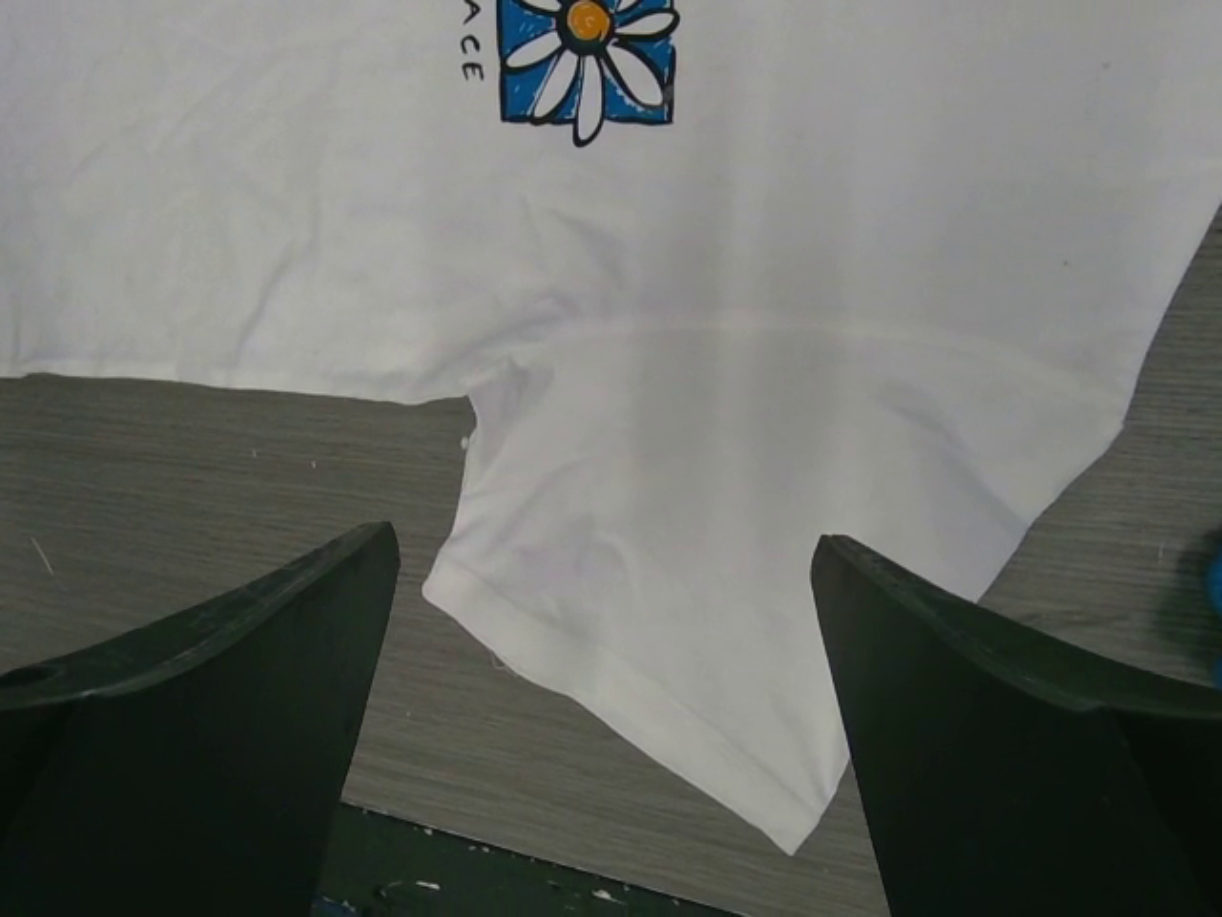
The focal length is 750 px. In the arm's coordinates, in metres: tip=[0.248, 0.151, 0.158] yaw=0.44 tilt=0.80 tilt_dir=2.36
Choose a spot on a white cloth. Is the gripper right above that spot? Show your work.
White cloth: at (854, 295)
Where the gripper would land: (732, 459)
Error right in the image: about 0.041 m
Error up in the image: about 0.059 m
Image right, in the arm's axes = (cos(yaw), sin(yaw)) = (cos(0.44), sin(0.44)) = (0.905, 0.426)
Image up, in the arm's axes = (-sin(yaw), cos(yaw)) = (-0.426, 0.905)
Move = error right * image right + error up * image up = 0.041 * (0.905, 0.426) + 0.059 * (-0.426, 0.905) = (0.012, 0.071) m
Goal = tip + move = (0.248, 0.151) + (0.012, 0.071) = (0.260, 0.222) m
Length of the move = sqrt(0.012^2 + 0.071^2) = 0.072 m
Lined up (within 0.02 m)? 0.072 >= 0.02, so no
